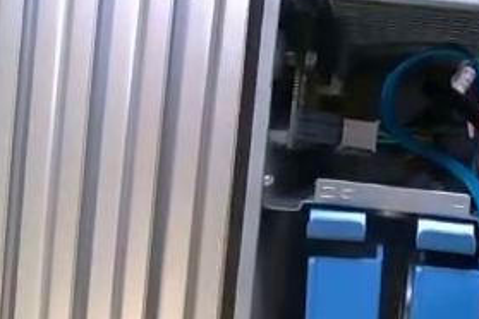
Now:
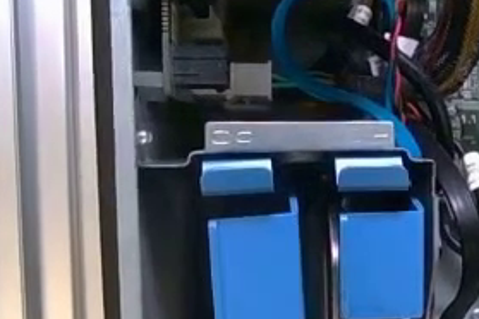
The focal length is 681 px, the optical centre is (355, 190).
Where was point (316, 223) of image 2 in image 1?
[397, 268]
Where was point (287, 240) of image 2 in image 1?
[370, 280]
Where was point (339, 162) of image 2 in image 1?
[421, 223]
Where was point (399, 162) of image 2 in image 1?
[470, 229]
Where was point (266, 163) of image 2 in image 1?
[362, 217]
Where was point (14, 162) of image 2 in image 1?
[154, 168]
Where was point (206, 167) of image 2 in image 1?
[313, 214]
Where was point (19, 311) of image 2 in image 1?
[142, 294]
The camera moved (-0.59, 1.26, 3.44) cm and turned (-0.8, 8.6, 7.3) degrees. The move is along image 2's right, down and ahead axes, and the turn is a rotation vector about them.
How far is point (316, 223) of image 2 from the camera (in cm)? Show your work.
In image 1: (397, 268)
Lens distortion: small
With the camera's turn undone = (397, 268) rotated by (0.8, -8.6, -7.3) degrees = (304, 259)
Disparity in y = 259 - 223 = 36 px
Pixels from centre = 259 - 190 = 69 px
Depth = (focal length * move down - pixels from centre * move ahead) / disparity = (681 * 1.26 - 69 * 3.44) / 36 = (858.06 - 237.36) / 36 = 620.7 / 36 = 17.2 cm
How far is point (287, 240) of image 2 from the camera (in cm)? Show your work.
In image 1: (370, 280)
Lens distortion: small
With the camera's turn undone = (370, 280) rotated by (0.8, -8.6, -7.3) degrees = (278, 275)
Disparity in y = 275 - 240 = 35 px
Pixels from centre = 275 - 190 = 85 px
Depth = (focal length * move down - pixels from centre * move ahead) / disparity = (681 * 1.26 - 85 * 3.44) / 35 = (858.06 - 292.4) / 35 = 565.66 / 35 = 16.2 cm
